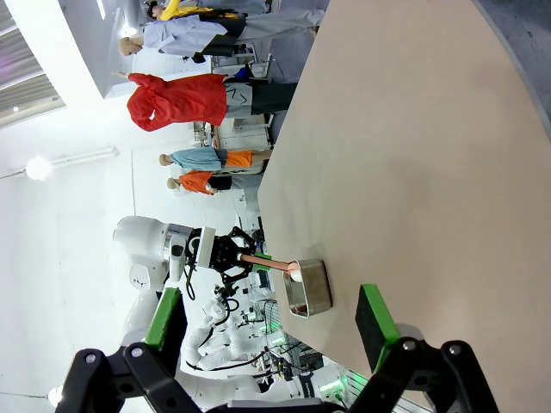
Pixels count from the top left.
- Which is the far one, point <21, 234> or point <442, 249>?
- point <21, 234>
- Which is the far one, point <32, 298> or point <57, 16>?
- point <32, 298>
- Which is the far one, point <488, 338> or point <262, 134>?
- point <262, 134>
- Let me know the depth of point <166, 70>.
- 4.28 m
